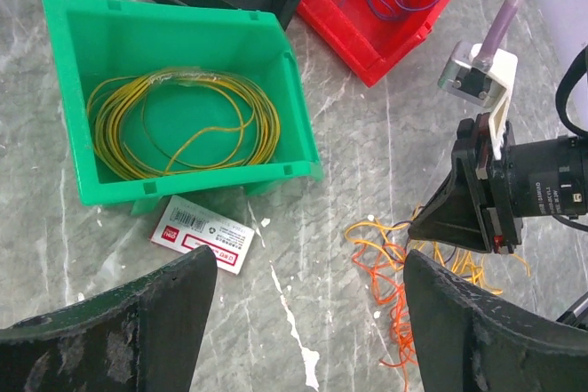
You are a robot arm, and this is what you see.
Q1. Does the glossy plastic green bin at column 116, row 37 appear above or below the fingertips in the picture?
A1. Above.

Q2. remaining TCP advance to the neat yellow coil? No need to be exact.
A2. About 0.20 m.

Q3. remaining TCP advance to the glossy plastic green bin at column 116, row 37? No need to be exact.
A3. About 0.16 m.

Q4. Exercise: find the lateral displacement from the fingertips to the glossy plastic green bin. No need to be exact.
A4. Left by 0.13 m.

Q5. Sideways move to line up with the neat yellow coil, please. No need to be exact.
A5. Left by 0.08 m.

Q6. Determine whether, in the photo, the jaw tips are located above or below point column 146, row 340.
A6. Above.

